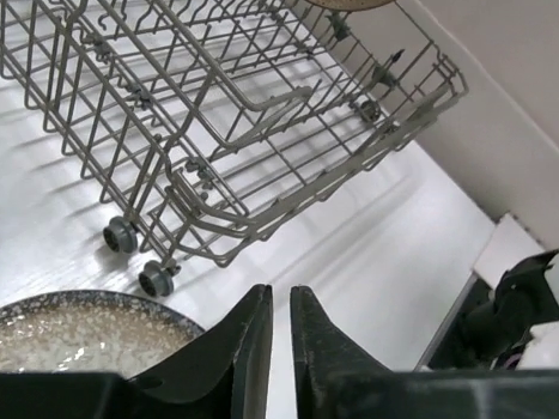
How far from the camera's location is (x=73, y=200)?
1.491ft

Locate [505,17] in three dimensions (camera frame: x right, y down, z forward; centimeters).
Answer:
(33.4, -28.2, 69.2)

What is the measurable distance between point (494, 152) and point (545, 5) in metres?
0.23

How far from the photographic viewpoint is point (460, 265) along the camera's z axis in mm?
669

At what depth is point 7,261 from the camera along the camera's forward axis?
0.40 m

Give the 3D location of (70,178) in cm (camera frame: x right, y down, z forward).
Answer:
(-20.4, -2.9, 46.5)

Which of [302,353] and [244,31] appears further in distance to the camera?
[244,31]

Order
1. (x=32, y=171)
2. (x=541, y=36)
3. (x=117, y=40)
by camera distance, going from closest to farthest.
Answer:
(x=32, y=171), (x=117, y=40), (x=541, y=36)

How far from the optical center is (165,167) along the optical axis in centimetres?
33.7

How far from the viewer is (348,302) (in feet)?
1.76

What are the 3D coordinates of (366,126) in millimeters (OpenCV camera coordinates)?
(138, -130, 744)

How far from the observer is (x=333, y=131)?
26.04 inches

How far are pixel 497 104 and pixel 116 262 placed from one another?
0.63m

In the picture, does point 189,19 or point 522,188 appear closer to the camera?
point 189,19

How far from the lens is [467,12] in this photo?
2.366ft

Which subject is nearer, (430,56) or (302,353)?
(302,353)

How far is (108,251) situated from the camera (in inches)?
17.32

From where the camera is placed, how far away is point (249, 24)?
73.9cm

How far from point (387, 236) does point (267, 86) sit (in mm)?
272

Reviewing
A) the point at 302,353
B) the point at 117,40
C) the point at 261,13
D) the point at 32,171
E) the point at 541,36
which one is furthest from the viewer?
the point at 261,13

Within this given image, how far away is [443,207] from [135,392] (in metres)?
0.74

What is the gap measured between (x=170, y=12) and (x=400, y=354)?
425 mm

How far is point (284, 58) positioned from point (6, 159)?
43.6 cm
